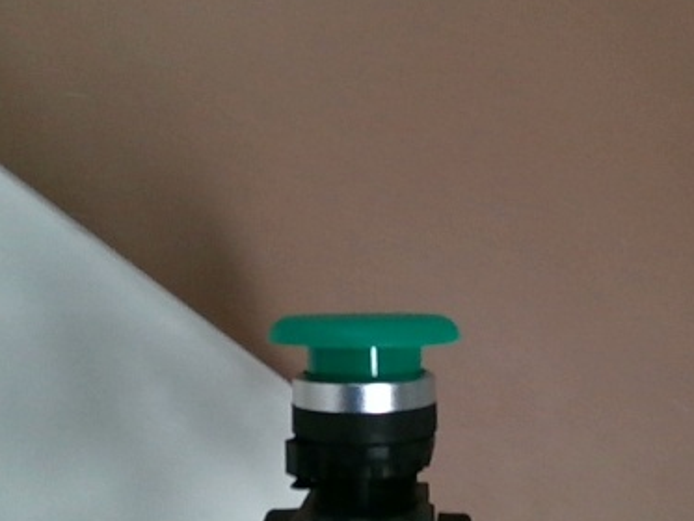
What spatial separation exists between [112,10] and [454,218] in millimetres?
216

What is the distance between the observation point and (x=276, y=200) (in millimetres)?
392

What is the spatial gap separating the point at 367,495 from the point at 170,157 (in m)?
0.296

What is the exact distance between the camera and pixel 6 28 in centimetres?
40.5

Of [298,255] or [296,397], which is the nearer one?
[296,397]

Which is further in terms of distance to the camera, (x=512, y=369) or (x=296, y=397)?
(x=512, y=369)

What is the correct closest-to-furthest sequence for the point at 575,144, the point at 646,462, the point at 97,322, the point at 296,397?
1. the point at 296,397
2. the point at 97,322
3. the point at 646,462
4. the point at 575,144

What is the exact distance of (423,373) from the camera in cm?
14.0

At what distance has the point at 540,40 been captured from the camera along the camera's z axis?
406 millimetres

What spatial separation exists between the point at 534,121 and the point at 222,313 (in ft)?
0.658

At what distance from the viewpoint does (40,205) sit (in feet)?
1.015

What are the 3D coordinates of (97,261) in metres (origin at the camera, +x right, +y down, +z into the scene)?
(-0.101, 0.001, 0.306)

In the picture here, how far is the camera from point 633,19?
0.408 m

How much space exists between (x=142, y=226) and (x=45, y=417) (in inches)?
4.87

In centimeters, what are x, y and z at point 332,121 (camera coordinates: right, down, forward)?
(-0.7, -7.5, 39.9)

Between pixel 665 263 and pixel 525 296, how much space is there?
0.272ft

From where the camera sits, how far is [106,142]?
15.60 inches

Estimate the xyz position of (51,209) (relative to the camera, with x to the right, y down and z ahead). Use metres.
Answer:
(-0.121, -0.021, 0.310)

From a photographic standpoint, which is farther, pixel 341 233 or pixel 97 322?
pixel 341 233

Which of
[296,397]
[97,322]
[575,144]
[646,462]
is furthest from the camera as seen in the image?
[575,144]

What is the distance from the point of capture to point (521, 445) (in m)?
0.374

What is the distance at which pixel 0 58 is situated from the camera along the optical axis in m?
0.402

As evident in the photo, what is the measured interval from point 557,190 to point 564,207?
10mm
